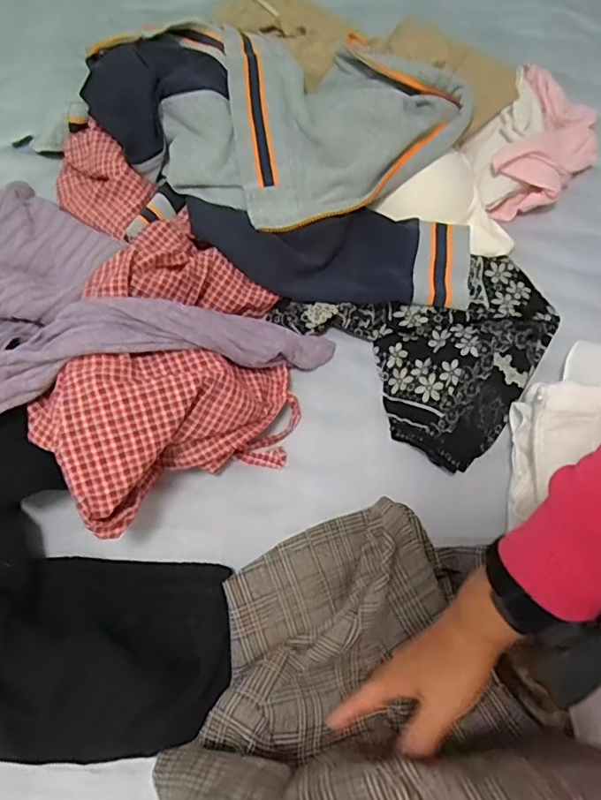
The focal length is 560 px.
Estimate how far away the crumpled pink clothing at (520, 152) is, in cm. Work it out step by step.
Edge pixels: (586, 105), (492, 219)
True size: about 16.9 cm
Size in the image = sqrt((586 - 492)^2 + (219 - 105)^2) = 148 px
Distance from the camera = focal length * true size / size in the image = 560 * 16.9 / 148 = 63.9 cm
